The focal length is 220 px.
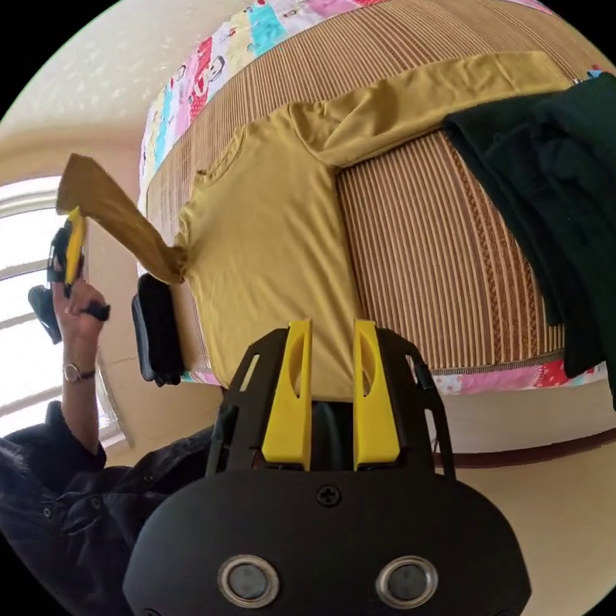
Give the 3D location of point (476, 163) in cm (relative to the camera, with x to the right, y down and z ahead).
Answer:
(20.6, -19.3, 19.0)

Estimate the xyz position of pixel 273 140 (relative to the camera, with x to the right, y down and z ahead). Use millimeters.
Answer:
(-73, -327, 356)

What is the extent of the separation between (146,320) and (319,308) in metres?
0.693

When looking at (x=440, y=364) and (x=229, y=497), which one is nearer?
(x=229, y=497)

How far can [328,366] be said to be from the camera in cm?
34.6

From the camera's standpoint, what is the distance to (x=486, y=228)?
8.22 inches

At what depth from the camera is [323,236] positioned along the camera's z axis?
1.077 ft

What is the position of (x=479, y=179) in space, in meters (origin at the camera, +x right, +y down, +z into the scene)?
(0.213, -0.174, 0.197)

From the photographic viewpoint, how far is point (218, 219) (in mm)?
472

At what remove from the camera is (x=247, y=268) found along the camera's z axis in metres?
0.433

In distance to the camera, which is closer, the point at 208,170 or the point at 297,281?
the point at 297,281

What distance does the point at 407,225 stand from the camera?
269mm

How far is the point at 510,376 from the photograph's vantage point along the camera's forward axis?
199 mm

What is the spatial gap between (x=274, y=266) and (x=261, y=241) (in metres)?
0.060

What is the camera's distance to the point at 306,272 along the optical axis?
1.150ft

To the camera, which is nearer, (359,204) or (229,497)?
(229,497)

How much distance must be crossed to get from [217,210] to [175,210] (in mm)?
338

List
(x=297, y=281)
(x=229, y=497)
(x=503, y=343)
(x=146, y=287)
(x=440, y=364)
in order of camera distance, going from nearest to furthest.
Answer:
1. (x=229, y=497)
2. (x=503, y=343)
3. (x=440, y=364)
4. (x=297, y=281)
5. (x=146, y=287)

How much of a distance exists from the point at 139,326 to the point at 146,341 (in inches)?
3.75

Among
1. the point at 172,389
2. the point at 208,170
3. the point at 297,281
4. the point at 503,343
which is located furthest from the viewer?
the point at 172,389

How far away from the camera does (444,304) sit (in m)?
0.251

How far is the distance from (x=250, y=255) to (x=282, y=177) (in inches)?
6.25

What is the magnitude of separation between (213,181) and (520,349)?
70.7 centimetres
